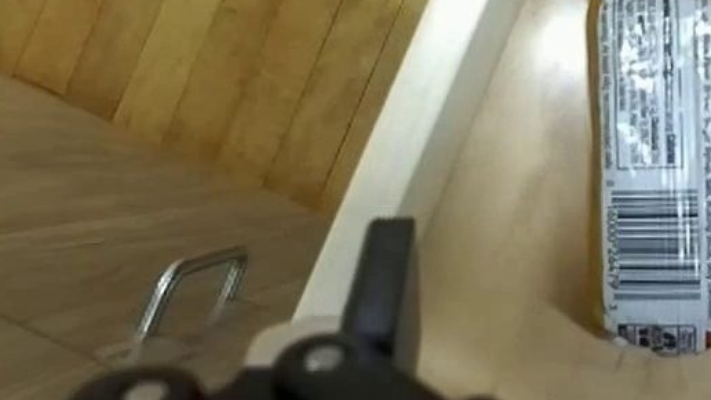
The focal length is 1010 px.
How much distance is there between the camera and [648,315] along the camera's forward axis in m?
0.28

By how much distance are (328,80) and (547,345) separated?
0.75 m

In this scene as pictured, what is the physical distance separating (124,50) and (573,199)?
0.84 m

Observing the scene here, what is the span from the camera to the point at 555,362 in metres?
0.31

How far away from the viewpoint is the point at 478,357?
31.8 cm

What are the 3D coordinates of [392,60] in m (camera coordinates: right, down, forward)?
(0.038, -0.143, 1.024)

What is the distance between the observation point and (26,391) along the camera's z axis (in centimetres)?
34.0

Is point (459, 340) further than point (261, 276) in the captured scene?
No

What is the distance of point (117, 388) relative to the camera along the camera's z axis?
0.11 meters

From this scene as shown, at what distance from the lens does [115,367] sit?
1.274 ft

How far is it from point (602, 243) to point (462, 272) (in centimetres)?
5.1

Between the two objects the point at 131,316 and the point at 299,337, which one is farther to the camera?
the point at 131,316

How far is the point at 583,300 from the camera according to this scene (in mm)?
311

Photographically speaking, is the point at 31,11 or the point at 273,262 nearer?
the point at 273,262

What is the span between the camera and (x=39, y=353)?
0.37m

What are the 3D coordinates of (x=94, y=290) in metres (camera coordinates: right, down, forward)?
(-0.113, 0.039, 0.469)

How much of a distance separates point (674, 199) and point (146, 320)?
9.51 inches

